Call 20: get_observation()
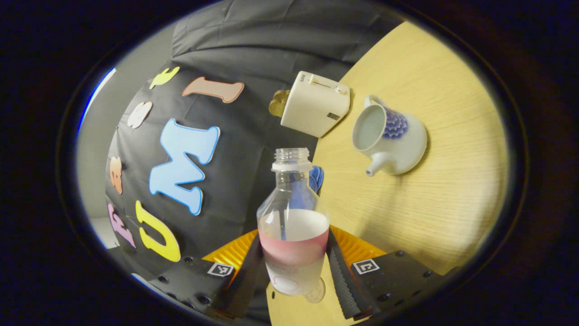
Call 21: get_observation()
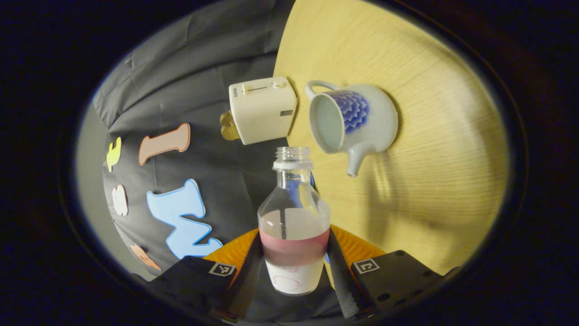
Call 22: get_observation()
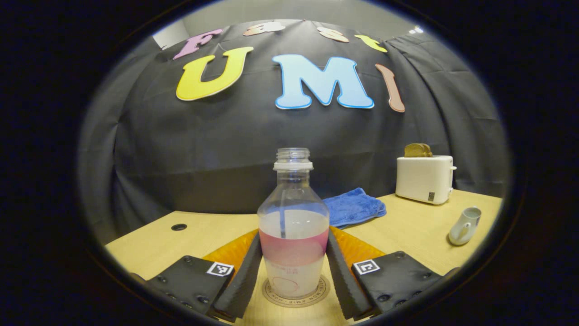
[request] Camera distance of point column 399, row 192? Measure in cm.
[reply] 43.2cm
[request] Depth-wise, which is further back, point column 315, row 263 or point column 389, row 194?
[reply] Point column 389, row 194
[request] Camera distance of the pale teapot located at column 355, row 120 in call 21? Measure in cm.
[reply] 10.1cm
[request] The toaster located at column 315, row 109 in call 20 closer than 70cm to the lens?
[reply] Yes
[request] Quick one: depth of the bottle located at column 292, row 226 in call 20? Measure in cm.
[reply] 9.5cm
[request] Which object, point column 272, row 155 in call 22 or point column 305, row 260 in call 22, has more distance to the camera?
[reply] Point column 272, row 155 in call 22
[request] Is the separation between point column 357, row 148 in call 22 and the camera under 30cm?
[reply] No
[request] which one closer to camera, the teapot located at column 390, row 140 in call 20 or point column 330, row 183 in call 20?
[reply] The teapot located at column 390, row 140 in call 20
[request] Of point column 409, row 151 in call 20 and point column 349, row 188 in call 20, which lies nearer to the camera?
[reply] Point column 409, row 151 in call 20
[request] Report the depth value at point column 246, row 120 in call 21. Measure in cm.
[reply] 31.4cm
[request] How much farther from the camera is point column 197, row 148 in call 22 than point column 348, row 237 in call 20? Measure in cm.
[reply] 32.0cm
